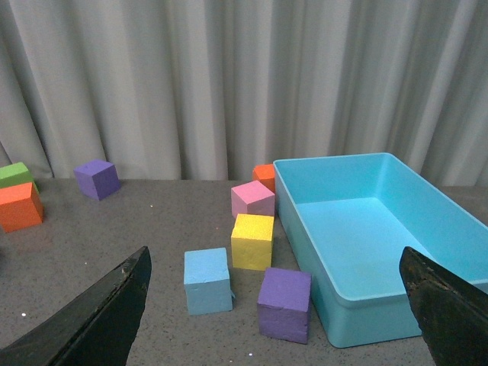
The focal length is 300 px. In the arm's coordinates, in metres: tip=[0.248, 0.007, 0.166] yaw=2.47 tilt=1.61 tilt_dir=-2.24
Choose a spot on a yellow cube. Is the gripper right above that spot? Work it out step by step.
Yellow cube: pixel (252, 239)
Where the gripper would land: below the picture
Error right in the picture ≈ -0.005 m
Error up in the picture ≈ 0.270 m
Picture right, in the arm's axes = (cos(yaw), sin(yaw)) = (cos(2.47), sin(2.47)) = (-0.783, 0.622)
Picture up, in the arm's axes = (-sin(yaw), cos(yaw)) = (-0.622, -0.783)
Move = error right * picture right + error up * picture up = -0.005 * (-0.783, 0.622) + 0.270 * (-0.622, -0.783) = (-0.164, -0.215) m
Goal = tip + move = (0.248, 0.007) + (-0.164, -0.215) = (0.084, -0.208) m
Length of the move = sqrt((-0.164)^2 + (-0.215)^2) = 0.270 m
Lined up (within 0.02 m)? 0.270 >= 0.02, so no
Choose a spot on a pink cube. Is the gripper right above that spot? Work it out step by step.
Pink cube: pixel (253, 198)
Where the gripper would land: below the picture
Error right in the picture ≈ -0.001 m
Error up in the picture ≈ 0.380 m
Picture right, in the arm's axes = (cos(yaw), sin(yaw)) = (cos(2.47), sin(2.47)) = (-0.783, 0.622)
Picture up, in the arm's axes = (-sin(yaw), cos(yaw)) = (-0.622, -0.783)
Move = error right * picture right + error up * picture up = -0.001 * (-0.783, 0.622) + 0.380 * (-0.622, -0.783) = (-0.236, -0.298) m
Goal = tip + move = (0.248, 0.007) + (-0.236, -0.298) = (0.012, -0.291) m
Length of the move = sqrt((-0.236)^2 + (-0.298)^2) = 0.380 m
Lined up (within 0.02 m)? 0.380 >= 0.02, so no
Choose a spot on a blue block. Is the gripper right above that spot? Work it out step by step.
Blue block: pixel (207, 278)
Where the gripper would land: below the picture
Error right in the picture ≈ -0.061 m
Error up in the picture ≈ 0.201 m
Picture right, in the arm's axes = (cos(yaw), sin(yaw)) = (cos(2.47), sin(2.47)) = (-0.783, 0.622)
Picture up, in the arm's axes = (-sin(yaw), cos(yaw)) = (-0.622, -0.783)
Move = error right * picture right + error up * picture up = -0.061 * (-0.783, 0.622) + 0.201 * (-0.622, -0.783) = (-0.077, -0.195) m
Goal = tip + move = (0.248, 0.007) + (-0.077, -0.195) = (0.171, -0.188) m
Length of the move = sqrt((-0.077)^2 + (-0.195)^2) = 0.210 m
Lined up (within 0.02 m)? 0.210 >= 0.02, so no
